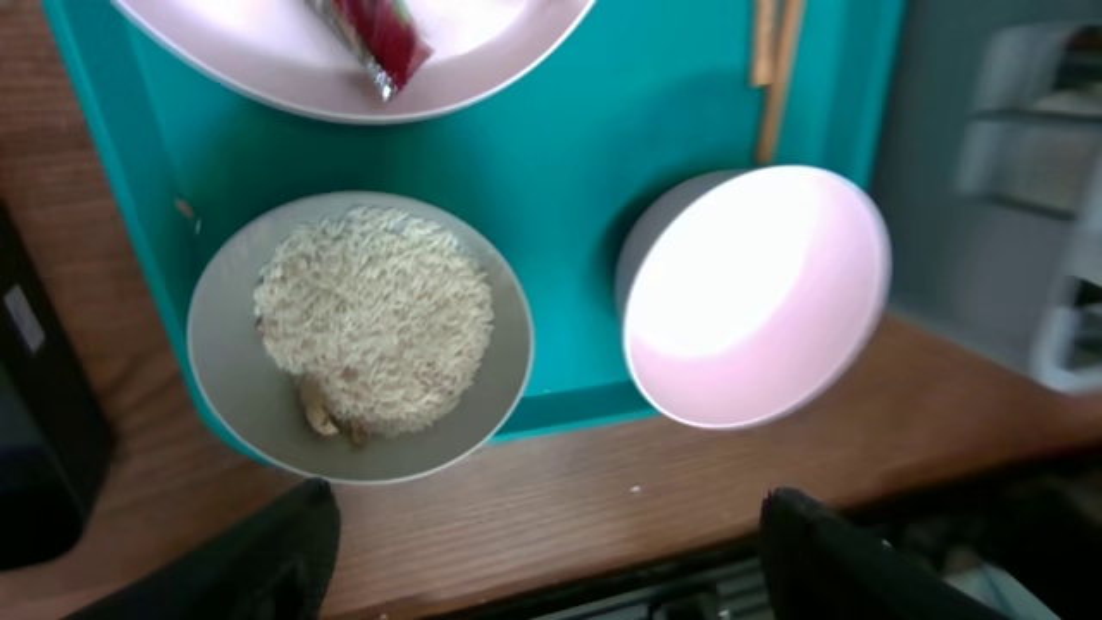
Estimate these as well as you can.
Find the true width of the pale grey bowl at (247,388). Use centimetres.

12.1

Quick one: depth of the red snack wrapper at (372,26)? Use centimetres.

16.8

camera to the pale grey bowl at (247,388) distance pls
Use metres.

0.215

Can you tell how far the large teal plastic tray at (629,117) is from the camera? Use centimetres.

23.2

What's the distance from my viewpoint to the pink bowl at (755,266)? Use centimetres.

26.1

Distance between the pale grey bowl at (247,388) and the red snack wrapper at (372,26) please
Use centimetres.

14.0

